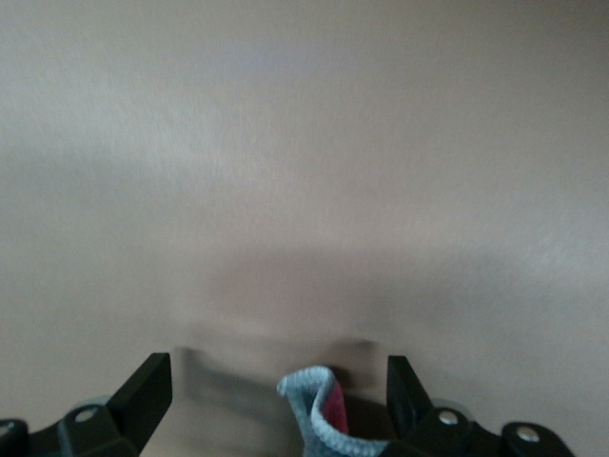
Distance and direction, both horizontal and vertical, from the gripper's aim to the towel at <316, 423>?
Adjust 0.014 m right and 0.003 m down.

